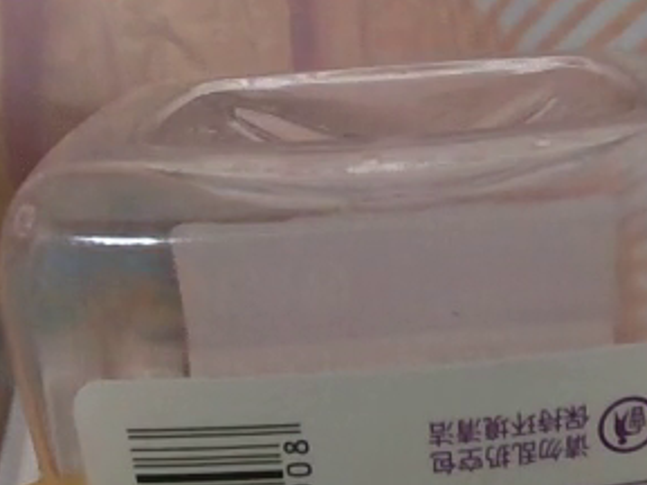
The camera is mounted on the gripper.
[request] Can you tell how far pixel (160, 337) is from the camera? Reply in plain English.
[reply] I'd estimate 6.8cm.
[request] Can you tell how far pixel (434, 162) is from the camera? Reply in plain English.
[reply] I'd estimate 6.7cm.
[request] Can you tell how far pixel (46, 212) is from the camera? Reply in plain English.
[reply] I'd estimate 7.0cm.
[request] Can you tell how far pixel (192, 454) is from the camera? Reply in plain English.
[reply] I'd estimate 6.8cm.
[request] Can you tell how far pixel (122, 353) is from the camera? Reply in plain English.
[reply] I'd estimate 6.9cm.
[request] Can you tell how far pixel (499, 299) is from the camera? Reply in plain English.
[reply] I'd estimate 6.5cm.
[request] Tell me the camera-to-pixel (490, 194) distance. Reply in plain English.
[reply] I'd say 6.5cm.
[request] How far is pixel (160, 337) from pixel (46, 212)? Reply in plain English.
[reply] I get 1.3cm.
